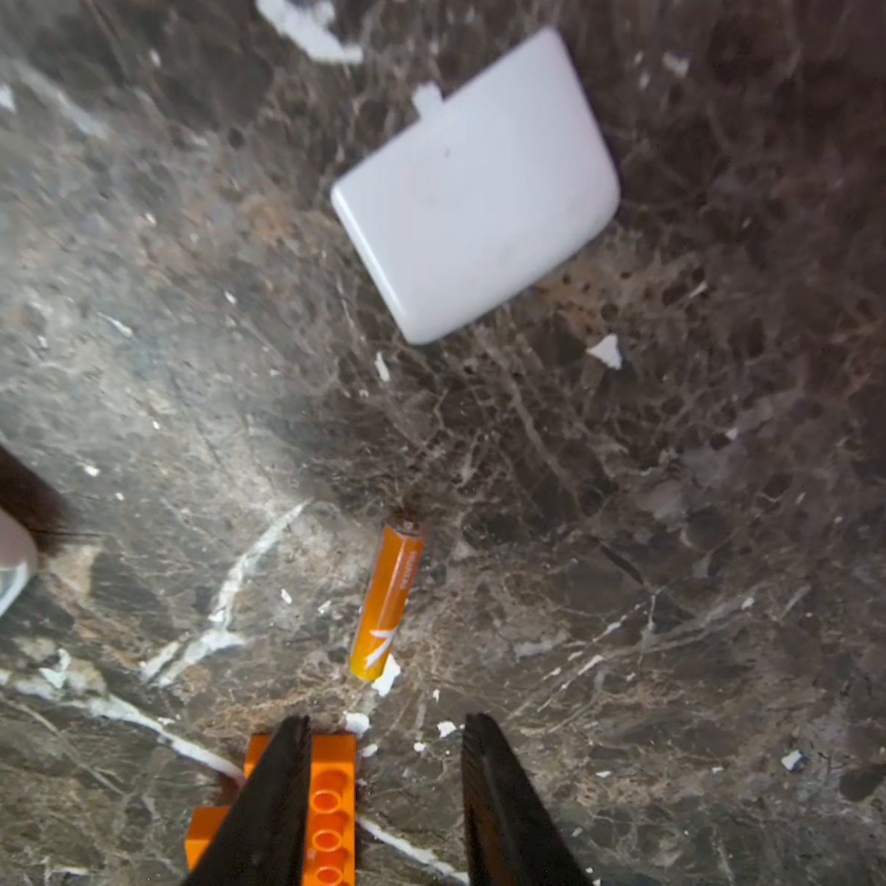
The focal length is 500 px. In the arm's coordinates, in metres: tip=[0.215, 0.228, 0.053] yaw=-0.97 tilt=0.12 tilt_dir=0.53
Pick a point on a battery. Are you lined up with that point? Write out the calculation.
Battery: at (400, 548)
Spot straight below the gripper: (375, 627)
Error right in the image ≈ 0.006 m
Error up in the image ≈ 0.020 m
Image right, in the arm's axes = (cos(yaw), sin(yaw)) = (cos(-0.97), sin(-0.97)) = (0.565, -0.825)
Image up, in the arm's axes = (-sin(yaw), cos(yaw)) = (0.825, 0.565)
Move = error right × image right + error up × image up = 0.006 × (0.565, -0.825) + 0.020 × (0.825, 0.565) = (0.020, 0.006) m
Target = tip + move = (0.215, 0.228) + (0.020, 0.006) = (0.235, 0.234) m
Length of the move = √(0.020² + 0.006²) = 0.021 m
Lined up (within 0.02 m)? 0.021 ≥ 0.02, so no
